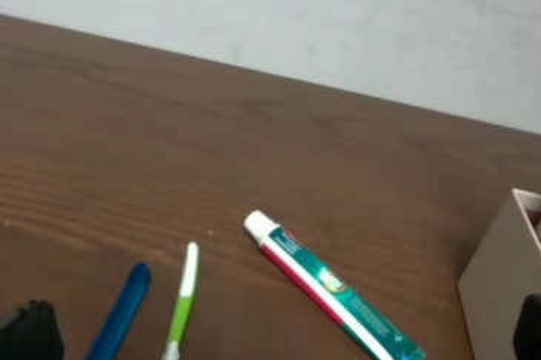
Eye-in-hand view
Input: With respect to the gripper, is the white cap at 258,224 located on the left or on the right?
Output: Left
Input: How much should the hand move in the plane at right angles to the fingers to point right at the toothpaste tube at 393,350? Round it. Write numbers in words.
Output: Seven centimetres to the right / sixteen centimetres down
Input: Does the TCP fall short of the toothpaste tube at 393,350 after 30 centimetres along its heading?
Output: No
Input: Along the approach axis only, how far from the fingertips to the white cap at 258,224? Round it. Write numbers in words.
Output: Twenty-one centimetres
